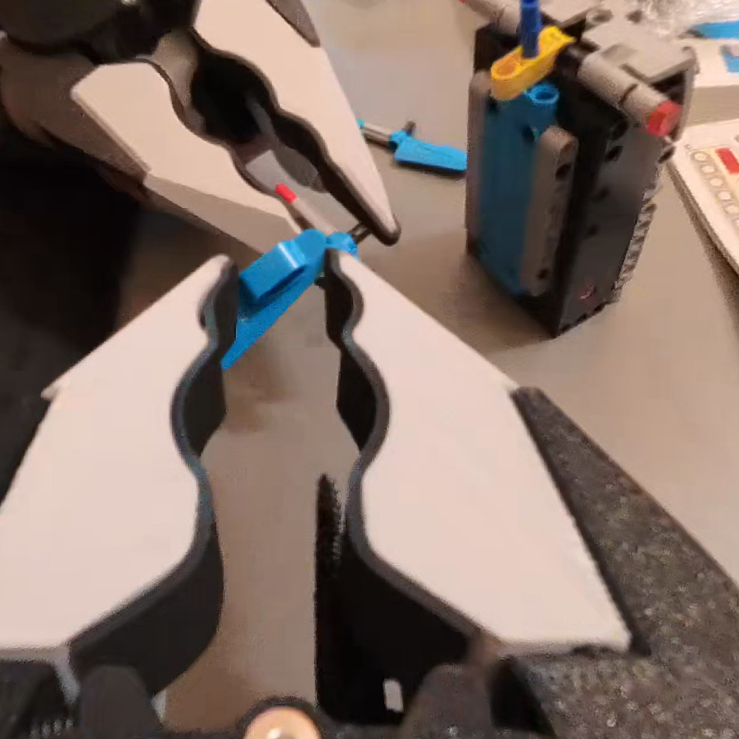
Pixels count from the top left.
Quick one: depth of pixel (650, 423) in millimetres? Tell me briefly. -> The distance from the camera to pixel (650, 423) is 246 millimetres.
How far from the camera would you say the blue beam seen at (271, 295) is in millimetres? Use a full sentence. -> Measured from the camera, the blue beam seen at (271, 295) is 151 millimetres away.
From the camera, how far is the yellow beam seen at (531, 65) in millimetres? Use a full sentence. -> The camera's distance to the yellow beam seen at (531, 65) comes out to 177 millimetres.
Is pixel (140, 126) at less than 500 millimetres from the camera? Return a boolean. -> True
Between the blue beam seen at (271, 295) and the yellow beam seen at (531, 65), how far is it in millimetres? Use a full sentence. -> The distance from the yellow beam seen at (531, 65) to the blue beam seen at (271, 295) is 95 millimetres.
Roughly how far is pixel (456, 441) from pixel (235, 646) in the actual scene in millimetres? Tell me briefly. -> distance from pixel (456, 441) to pixel (235, 646) is roughly 162 millimetres
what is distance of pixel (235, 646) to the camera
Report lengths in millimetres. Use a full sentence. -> The estimated depth of pixel (235, 646) from the camera is 217 millimetres.
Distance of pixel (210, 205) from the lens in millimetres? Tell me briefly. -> Pixel (210, 205) sits 183 millimetres from the camera.
